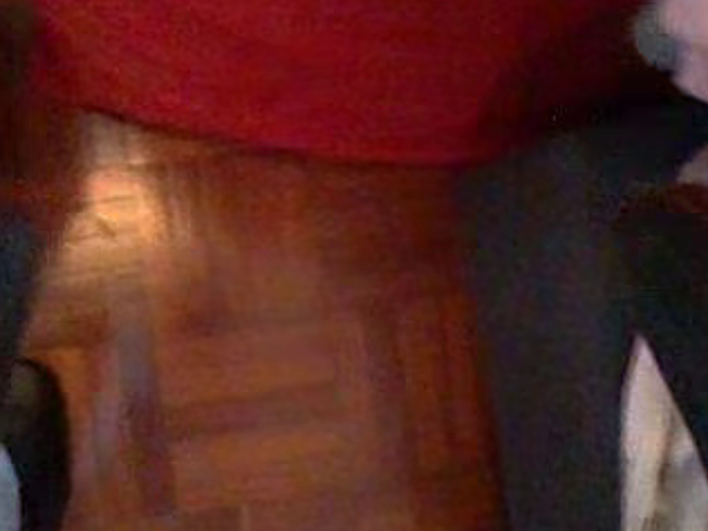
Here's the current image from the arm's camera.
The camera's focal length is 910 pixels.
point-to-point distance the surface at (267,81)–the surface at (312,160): 16 cm.
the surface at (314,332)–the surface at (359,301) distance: 4 cm.
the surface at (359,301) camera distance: 65 cm.
